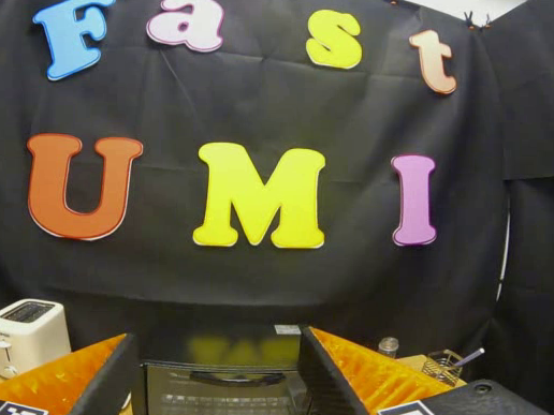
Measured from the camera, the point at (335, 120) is 90.5 cm away.
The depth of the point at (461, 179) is 94.7 cm.
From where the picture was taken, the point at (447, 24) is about 99.7 cm away.
